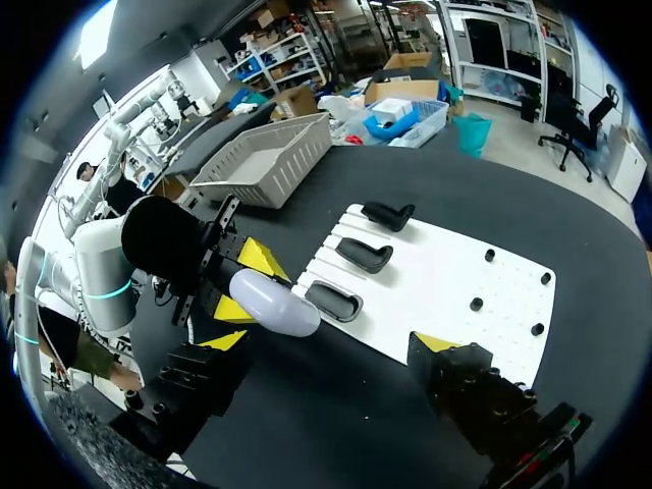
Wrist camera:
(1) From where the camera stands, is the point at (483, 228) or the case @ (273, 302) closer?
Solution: case @ (273, 302)
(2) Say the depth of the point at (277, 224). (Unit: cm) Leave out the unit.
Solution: 35.8
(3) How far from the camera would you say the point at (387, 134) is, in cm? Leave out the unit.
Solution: 56.3
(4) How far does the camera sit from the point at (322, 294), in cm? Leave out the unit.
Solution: 21.1
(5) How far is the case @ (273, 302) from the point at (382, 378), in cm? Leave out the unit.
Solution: 14.9
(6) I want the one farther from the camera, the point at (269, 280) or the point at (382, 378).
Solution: point at (382, 378)
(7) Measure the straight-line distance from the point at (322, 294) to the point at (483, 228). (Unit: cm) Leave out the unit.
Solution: 21.4
